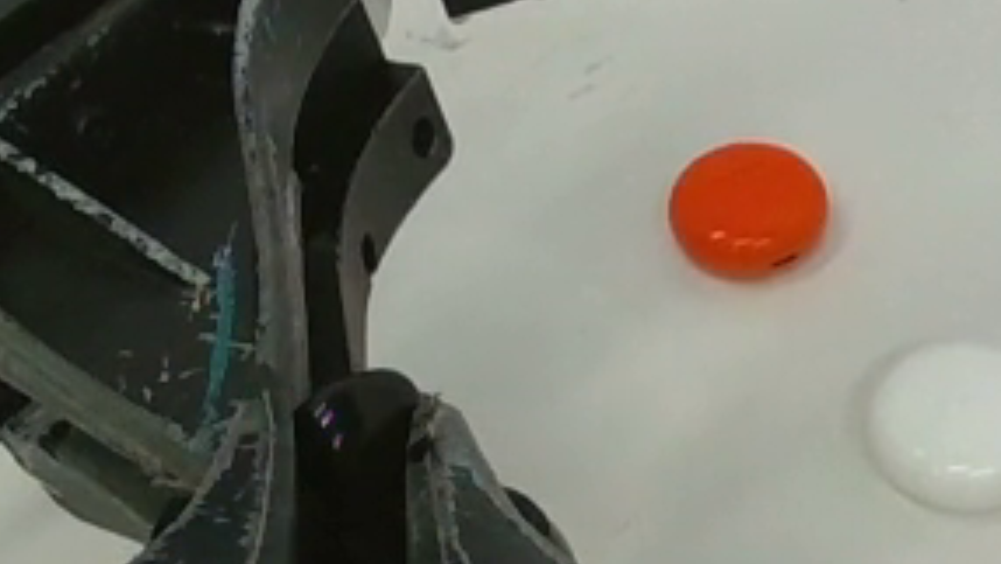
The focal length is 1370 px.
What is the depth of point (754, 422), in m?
0.39
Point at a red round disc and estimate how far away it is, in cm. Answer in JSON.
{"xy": [747, 208], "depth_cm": 42.5}
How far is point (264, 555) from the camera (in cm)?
9.9
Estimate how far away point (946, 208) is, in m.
0.43
